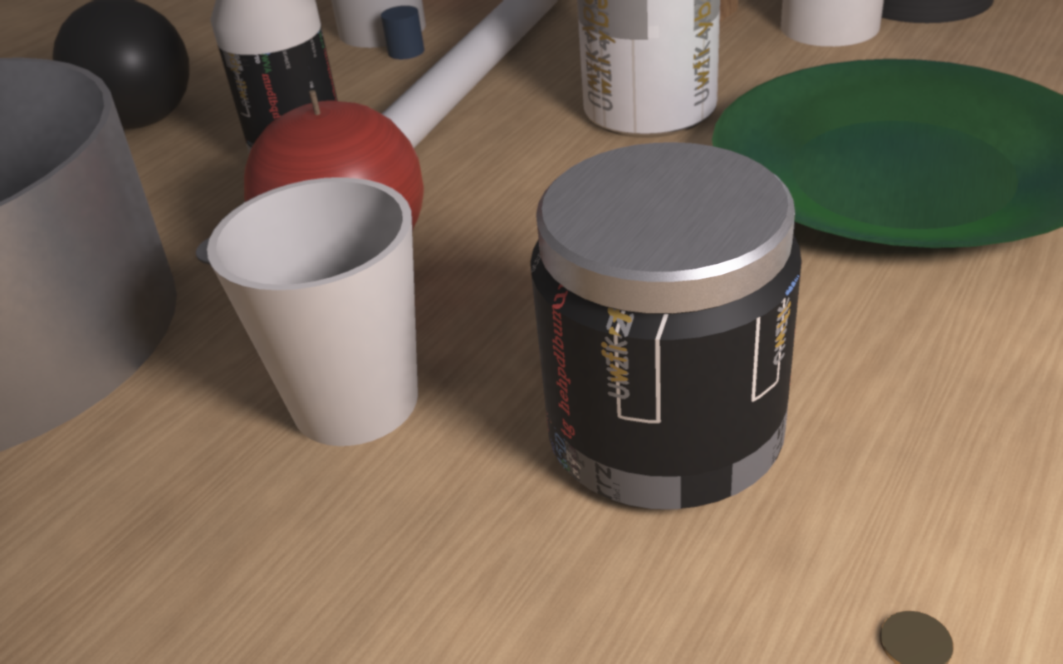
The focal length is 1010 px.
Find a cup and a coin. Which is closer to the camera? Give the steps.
Cup: pixel (331, 323), depth: about 33.4 cm
Coin: pixel (916, 639), depth: about 29.3 cm
Depths: 29.3 < 33.4
Closer to the camera: coin
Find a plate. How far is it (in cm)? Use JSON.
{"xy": [908, 150], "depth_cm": 50.4}
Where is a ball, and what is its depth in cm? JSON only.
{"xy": [128, 56], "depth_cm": 56.0}
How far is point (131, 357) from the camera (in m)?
0.42
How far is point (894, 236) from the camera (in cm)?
43.0
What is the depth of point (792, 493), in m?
0.34
